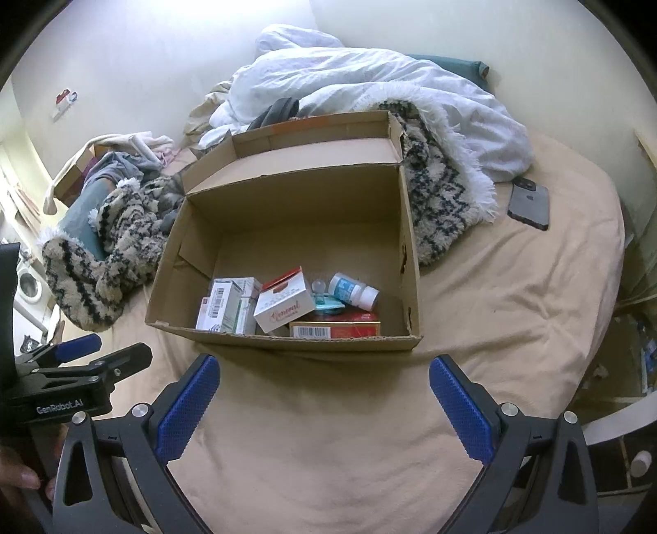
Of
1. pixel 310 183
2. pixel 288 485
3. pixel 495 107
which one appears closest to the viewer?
pixel 288 485

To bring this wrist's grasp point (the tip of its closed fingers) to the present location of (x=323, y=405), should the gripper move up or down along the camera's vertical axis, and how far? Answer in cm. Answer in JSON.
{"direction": "down", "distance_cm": 7.8}

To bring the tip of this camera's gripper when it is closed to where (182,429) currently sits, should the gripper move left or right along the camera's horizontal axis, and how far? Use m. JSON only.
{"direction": "left", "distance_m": 0.053}

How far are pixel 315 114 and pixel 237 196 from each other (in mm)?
257

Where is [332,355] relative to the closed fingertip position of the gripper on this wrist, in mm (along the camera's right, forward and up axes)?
(2, 118, -32)

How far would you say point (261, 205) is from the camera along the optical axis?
28.3 centimetres

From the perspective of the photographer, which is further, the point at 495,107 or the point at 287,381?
the point at 495,107

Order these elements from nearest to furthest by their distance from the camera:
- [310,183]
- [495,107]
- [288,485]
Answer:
[288,485]
[310,183]
[495,107]

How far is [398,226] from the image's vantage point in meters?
0.290

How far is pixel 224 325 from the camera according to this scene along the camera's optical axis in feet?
0.791

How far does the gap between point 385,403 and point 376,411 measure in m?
0.012

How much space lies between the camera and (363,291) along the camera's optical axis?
0.251m

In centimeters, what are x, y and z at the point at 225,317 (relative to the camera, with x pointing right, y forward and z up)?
(-10.7, 24.3, -3.2)

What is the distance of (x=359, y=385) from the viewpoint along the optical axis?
9.10 inches

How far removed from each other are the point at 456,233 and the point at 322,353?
0.209 meters

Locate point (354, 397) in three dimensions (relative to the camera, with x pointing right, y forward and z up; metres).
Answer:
(0.024, 0.225, -0.106)

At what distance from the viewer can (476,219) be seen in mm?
286

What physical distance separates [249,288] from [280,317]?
2.83 inches

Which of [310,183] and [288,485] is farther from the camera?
[310,183]

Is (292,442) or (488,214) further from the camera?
(488,214)

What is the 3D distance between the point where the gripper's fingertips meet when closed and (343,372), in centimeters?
12.3

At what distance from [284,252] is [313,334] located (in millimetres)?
131

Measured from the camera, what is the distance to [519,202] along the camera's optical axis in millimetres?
304

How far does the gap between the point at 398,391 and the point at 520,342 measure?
14.4 cm

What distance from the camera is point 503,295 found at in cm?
24.2

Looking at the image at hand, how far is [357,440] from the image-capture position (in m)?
0.198

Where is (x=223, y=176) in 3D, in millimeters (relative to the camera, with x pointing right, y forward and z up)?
(-144, 298, 148)
